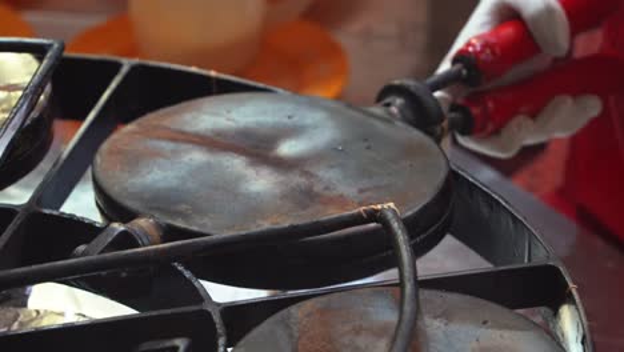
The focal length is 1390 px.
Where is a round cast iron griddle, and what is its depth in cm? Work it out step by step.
Location: (275, 176)
Edges: (94, 163), (451, 192)
Size in pixels = sqrt((451 - 94)**2 + (192 - 163)**2) = 358 px
Real size ~ 19.0 cm
Distance = focal length * real size / size in pixels = 1390 * 19.0 / 358 = 73.8 cm
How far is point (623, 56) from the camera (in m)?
0.94
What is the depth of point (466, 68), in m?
0.86
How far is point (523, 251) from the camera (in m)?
0.72
